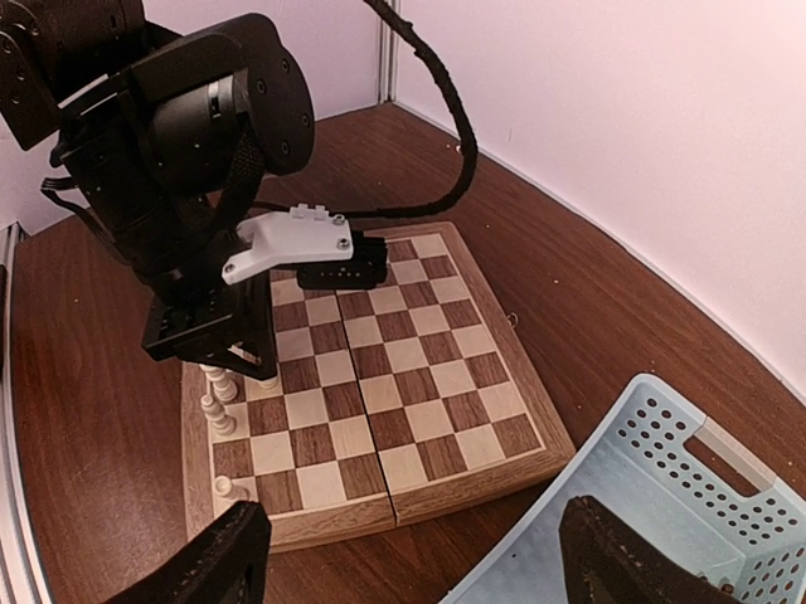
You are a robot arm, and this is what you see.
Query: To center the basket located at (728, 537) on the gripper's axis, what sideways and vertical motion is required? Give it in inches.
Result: 10.5 in right, then 7.8 in down
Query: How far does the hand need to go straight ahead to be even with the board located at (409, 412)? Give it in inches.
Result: Roughly 7.4 in
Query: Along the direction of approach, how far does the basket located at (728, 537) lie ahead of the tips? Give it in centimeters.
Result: Roughly 8.7 cm
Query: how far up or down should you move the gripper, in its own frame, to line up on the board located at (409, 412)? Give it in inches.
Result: 4.5 in down
